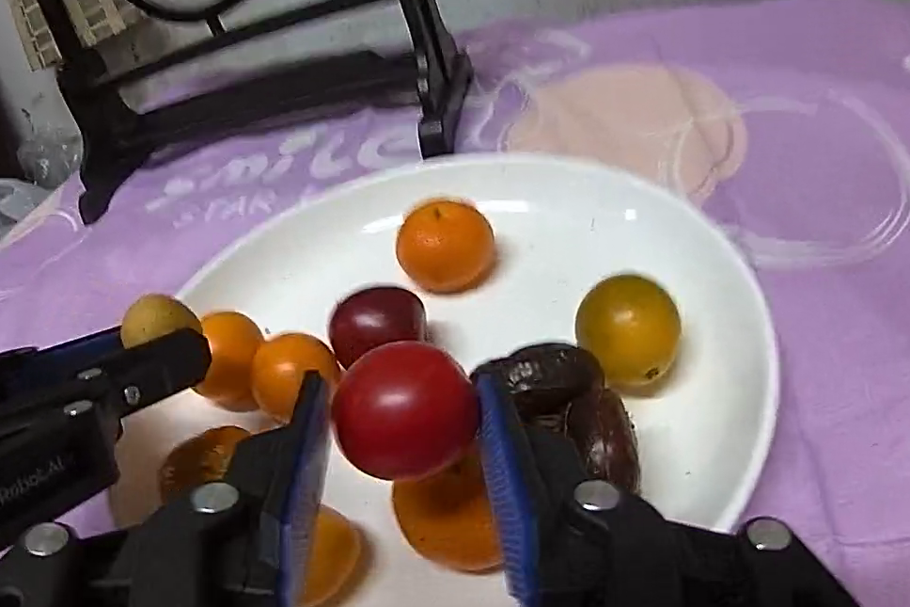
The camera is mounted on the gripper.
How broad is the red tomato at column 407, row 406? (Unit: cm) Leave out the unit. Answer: 3.0
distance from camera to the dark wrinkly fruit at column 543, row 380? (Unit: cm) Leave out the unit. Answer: 16.3
